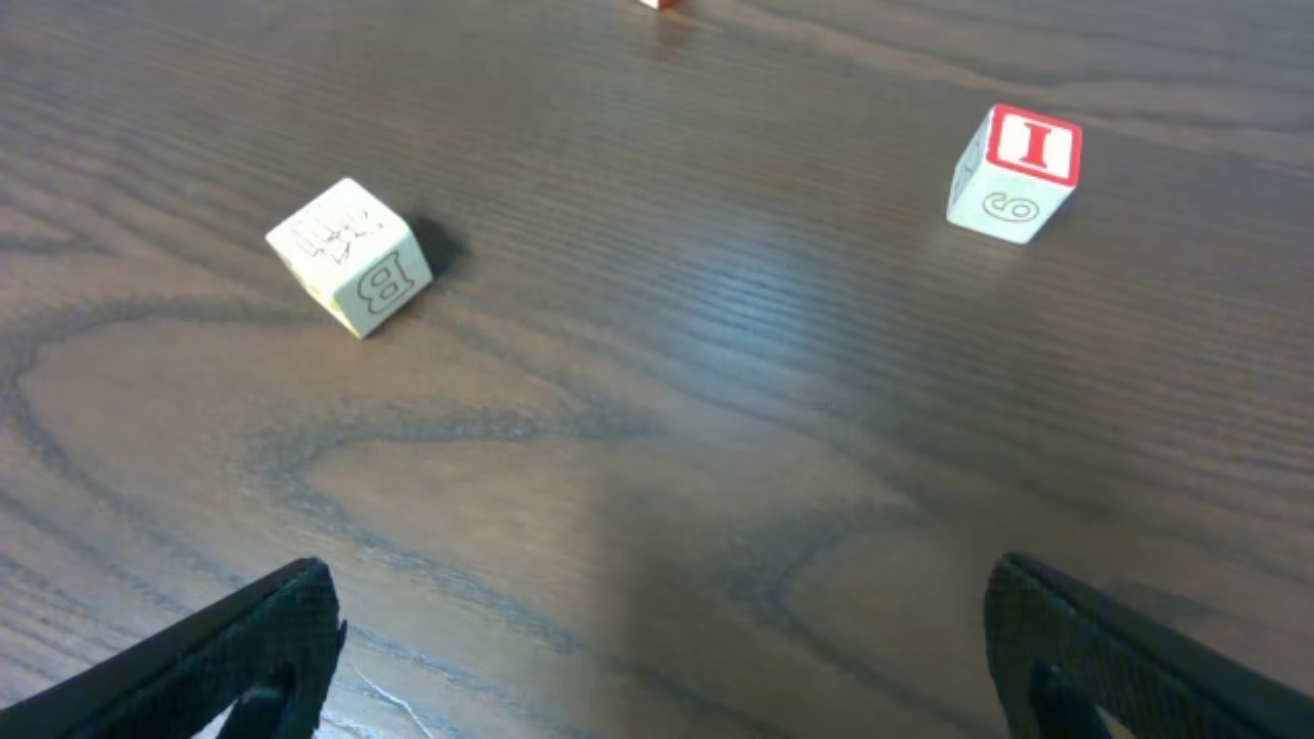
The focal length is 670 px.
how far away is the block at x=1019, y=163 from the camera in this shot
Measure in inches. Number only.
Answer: 8.3
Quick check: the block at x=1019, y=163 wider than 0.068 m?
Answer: No
